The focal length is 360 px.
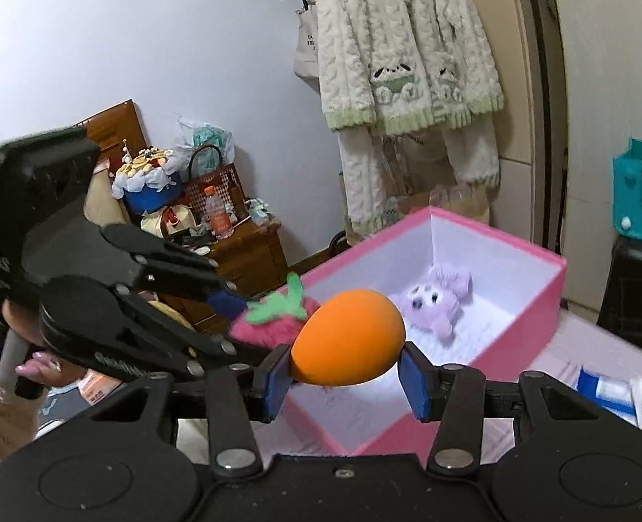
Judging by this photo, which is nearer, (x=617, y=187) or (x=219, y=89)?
(x=617, y=187)

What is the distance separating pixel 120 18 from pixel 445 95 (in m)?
1.181

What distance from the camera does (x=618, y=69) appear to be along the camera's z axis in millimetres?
591

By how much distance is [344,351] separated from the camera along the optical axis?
12.3 cm

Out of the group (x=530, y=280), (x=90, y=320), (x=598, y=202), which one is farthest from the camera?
(x=598, y=202)

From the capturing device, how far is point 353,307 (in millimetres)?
127

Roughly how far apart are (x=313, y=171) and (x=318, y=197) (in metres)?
0.124

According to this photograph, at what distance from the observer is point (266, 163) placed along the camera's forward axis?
1.498 metres

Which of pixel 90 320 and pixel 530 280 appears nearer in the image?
pixel 90 320

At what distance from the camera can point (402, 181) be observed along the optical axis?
1.574 metres

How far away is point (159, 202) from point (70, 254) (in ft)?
3.515

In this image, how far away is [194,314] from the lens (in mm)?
1185

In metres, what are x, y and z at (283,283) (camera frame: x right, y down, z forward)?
(-0.131, 0.077, 1.273)

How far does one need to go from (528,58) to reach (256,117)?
104.1 cm

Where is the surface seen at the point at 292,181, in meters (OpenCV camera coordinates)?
(-0.125, -0.348, 1.584)

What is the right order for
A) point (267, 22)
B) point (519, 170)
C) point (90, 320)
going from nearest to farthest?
point (90, 320) → point (519, 170) → point (267, 22)

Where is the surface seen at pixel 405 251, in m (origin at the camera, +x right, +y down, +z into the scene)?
(0.109, -0.013, 0.469)

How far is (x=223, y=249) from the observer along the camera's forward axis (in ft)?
3.742

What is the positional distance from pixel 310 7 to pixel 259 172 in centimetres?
70.7

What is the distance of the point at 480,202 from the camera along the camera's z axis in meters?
1.163

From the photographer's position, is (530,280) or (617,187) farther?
(617,187)

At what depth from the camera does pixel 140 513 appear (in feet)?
0.133

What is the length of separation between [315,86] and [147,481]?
63.44 inches
